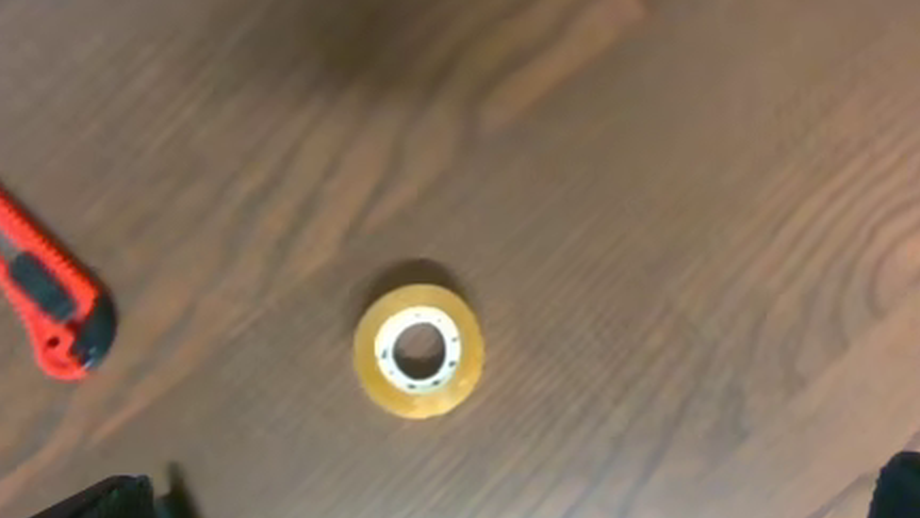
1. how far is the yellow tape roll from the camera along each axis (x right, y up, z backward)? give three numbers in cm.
(-2.8, -1.3, -29.3)
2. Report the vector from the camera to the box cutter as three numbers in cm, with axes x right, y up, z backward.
(-18.4, -1.2, -29.5)
